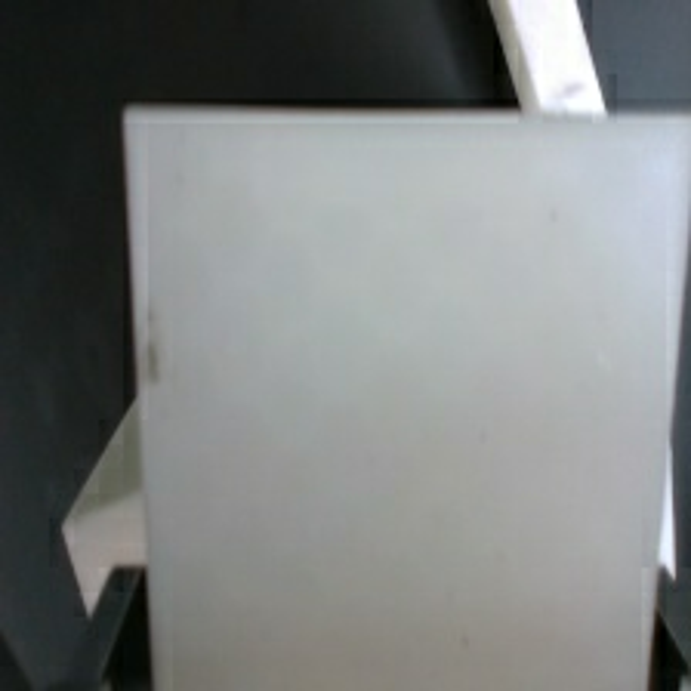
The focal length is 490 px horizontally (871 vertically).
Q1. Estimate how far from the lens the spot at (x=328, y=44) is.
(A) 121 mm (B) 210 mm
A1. B

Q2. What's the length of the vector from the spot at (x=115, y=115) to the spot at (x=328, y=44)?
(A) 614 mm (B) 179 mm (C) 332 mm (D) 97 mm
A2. D

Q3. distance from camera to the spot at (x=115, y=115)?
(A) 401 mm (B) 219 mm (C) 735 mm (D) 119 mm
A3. B

